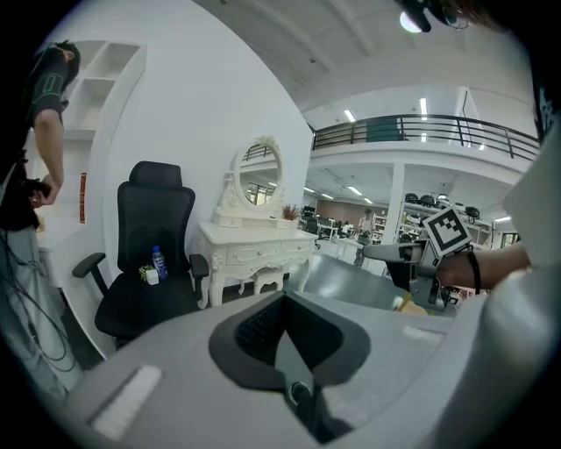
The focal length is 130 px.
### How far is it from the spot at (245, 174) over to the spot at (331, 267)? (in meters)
2.363 m

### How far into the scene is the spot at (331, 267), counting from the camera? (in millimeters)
2530 mm

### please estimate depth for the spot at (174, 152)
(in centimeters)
69.8 cm

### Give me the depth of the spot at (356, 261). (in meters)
3.036 m

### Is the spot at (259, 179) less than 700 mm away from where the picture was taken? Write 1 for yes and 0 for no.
0

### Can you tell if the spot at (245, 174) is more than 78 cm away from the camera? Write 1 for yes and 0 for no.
1

